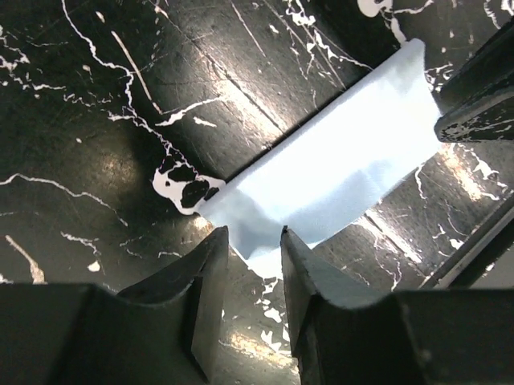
> aim check on the cloth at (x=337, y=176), tolerance 3 cm
no
> Tell me the distance between the camera and the cloth. In cm, please. Number only.
17.6
